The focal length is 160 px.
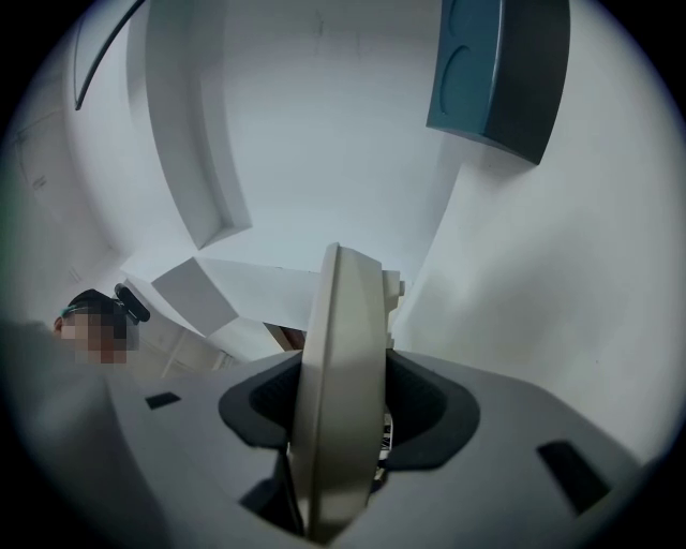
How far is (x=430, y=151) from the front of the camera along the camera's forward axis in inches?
12.12

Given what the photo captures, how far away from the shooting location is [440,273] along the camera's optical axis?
261 millimetres

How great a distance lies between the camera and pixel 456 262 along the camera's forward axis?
21.3 cm

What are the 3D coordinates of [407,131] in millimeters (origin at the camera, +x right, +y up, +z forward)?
(140, 319, 285)

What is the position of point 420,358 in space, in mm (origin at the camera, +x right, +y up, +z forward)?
(45, -53, 86)

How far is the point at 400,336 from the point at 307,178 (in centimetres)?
51.9

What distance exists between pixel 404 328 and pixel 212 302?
28.48 inches

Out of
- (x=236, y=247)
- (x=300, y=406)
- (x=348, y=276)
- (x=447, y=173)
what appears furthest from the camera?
(x=236, y=247)

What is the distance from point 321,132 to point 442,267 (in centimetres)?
39.6

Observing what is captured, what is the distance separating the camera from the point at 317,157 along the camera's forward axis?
13.92 inches

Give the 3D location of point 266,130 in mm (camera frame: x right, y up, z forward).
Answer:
(-201, 356, 304)

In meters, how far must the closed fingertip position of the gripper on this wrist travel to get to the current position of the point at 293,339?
1.313

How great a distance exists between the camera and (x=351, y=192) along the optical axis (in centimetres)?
41.2

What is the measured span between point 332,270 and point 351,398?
0.080 metres

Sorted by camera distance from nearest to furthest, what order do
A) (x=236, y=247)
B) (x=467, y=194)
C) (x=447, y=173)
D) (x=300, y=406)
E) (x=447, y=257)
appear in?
(x=300, y=406) → (x=467, y=194) → (x=447, y=257) → (x=447, y=173) → (x=236, y=247)

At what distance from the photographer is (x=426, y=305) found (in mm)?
306

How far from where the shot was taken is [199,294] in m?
0.491

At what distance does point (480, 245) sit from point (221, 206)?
715 millimetres

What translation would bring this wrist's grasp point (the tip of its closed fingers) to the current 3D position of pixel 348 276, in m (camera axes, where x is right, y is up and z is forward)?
(0.009, 0.050, 0.005)

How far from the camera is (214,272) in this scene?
0.466 meters

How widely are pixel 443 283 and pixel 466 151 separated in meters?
0.341

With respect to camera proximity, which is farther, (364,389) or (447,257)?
(447,257)

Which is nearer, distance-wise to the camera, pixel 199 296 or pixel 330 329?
pixel 330 329

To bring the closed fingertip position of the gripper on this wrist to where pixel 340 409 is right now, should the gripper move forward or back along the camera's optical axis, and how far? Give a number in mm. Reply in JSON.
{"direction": "back", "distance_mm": 34}

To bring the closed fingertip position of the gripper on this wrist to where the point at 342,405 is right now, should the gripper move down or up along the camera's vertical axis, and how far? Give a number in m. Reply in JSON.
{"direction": "down", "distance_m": 0.020}

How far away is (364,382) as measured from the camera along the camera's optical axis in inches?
3.28

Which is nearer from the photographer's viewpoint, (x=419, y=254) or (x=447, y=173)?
(x=447, y=173)
